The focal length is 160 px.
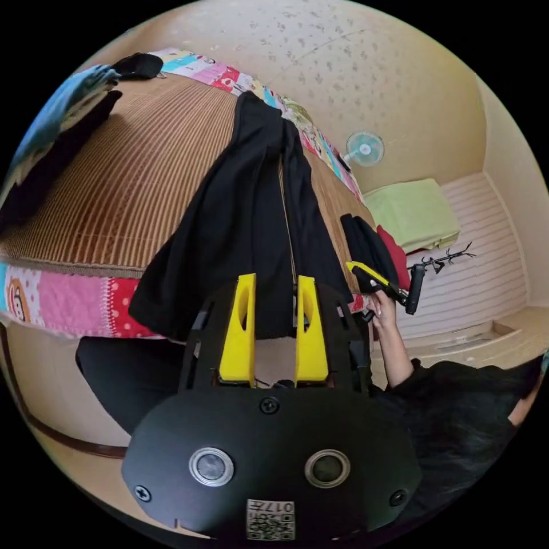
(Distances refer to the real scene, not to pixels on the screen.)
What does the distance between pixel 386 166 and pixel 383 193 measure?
0.441m

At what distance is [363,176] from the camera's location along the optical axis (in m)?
1.701

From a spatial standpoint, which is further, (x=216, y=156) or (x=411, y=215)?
(x=411, y=215)

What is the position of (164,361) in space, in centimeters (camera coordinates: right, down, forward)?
(-17.7, 12.5, 19.9)

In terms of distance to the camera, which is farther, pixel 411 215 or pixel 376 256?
pixel 411 215

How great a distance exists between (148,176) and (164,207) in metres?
0.076

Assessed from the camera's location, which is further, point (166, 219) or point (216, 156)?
point (216, 156)

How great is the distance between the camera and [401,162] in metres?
1.334

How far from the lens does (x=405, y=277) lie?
2.443 feet

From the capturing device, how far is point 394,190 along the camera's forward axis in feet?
5.654

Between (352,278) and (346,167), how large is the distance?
4.560 feet

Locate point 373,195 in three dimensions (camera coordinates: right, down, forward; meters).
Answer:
(1.396, -1.252, 1.918)

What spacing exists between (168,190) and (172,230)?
0.258 feet

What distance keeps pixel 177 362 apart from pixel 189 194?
0.283 metres

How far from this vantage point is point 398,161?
133.2 cm

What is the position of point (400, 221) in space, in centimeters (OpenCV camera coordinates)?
(167.7, -82.7, 172.8)

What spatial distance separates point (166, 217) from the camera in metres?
0.198

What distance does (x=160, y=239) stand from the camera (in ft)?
0.620

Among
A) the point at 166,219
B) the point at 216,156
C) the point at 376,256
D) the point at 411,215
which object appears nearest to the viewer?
the point at 166,219

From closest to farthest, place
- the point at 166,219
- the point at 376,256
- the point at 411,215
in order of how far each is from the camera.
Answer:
the point at 166,219 → the point at 376,256 → the point at 411,215

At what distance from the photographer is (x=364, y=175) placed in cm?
168.8

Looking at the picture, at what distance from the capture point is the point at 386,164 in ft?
4.722

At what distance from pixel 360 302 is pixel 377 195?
2.123 metres
